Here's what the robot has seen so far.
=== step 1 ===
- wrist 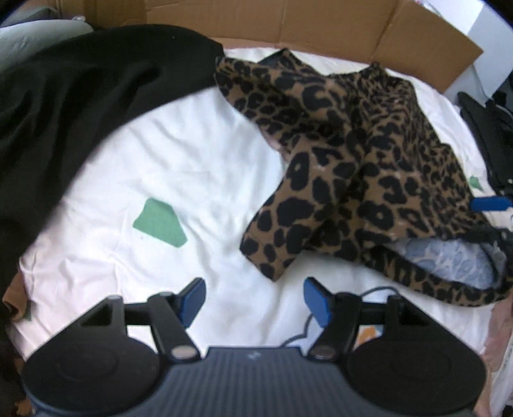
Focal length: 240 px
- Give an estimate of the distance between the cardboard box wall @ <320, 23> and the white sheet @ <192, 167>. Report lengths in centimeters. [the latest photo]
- 41.8 cm.
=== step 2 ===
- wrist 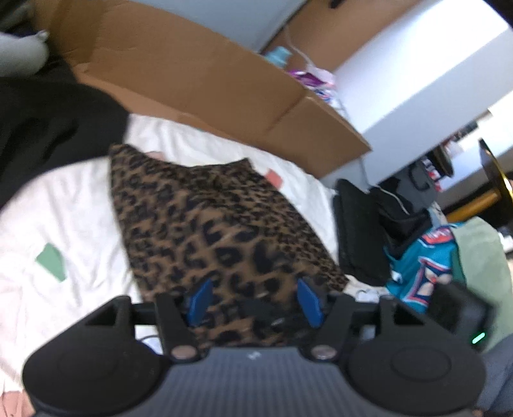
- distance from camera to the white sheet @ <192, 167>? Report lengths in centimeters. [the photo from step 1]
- 21.8 cm.
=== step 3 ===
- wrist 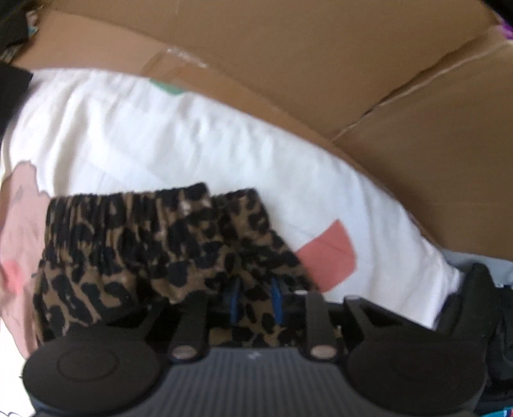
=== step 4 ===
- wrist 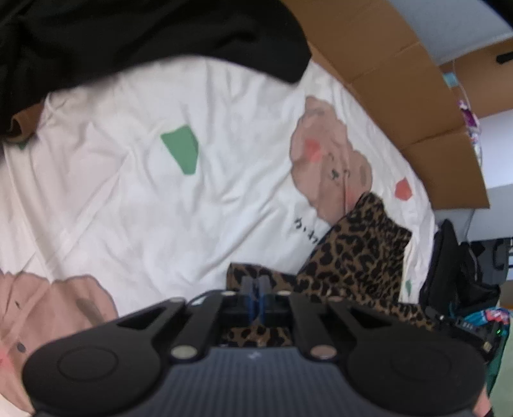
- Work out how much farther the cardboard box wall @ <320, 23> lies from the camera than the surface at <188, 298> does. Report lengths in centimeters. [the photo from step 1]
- 24.0 cm.
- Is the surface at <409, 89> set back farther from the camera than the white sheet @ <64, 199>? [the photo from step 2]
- Yes.
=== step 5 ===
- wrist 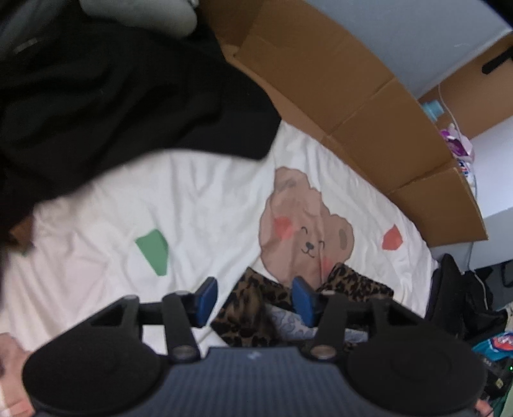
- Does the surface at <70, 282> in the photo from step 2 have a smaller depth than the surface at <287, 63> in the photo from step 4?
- Yes.
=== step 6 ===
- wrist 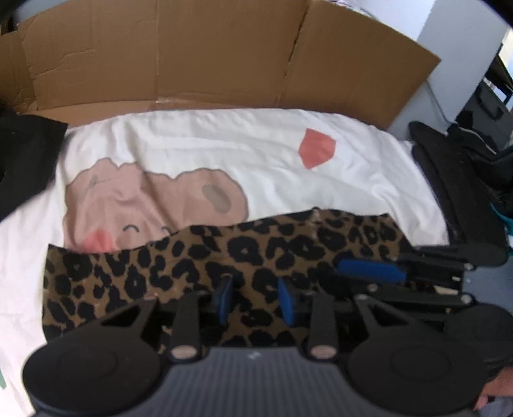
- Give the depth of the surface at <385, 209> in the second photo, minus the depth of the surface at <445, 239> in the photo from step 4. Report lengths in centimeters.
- 20.4 cm.
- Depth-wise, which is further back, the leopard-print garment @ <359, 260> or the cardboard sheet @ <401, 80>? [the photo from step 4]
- The cardboard sheet.
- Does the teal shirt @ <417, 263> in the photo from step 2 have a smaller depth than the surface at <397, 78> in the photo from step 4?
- No.
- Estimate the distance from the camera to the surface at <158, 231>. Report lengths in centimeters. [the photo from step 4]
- 21.0 cm.
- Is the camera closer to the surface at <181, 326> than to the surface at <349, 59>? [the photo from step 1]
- Yes.
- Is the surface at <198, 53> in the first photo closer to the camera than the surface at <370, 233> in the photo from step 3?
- No.
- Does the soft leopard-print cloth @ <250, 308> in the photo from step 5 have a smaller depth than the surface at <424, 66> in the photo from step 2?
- Yes.
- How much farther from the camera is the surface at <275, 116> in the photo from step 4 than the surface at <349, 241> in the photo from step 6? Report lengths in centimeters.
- 10.2 cm.
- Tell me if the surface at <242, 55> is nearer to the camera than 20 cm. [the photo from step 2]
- No.
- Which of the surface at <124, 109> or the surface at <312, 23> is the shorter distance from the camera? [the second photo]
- The surface at <124, 109>.
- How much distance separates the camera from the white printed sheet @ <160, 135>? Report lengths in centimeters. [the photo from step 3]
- 15.8 cm.
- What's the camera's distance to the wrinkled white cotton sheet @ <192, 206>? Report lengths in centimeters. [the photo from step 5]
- 29.7 cm.
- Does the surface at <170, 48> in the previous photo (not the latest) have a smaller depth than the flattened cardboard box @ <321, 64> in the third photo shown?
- No.
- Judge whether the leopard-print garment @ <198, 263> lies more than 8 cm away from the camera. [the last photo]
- Yes.
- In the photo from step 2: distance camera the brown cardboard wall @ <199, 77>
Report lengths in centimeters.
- 42.6 cm.
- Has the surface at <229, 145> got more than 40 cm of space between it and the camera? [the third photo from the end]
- No.
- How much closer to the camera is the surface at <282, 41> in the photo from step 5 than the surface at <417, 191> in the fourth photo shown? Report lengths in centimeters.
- 11.5 cm.
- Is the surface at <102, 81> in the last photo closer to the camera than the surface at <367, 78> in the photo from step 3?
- No.
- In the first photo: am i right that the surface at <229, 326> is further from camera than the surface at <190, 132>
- No.
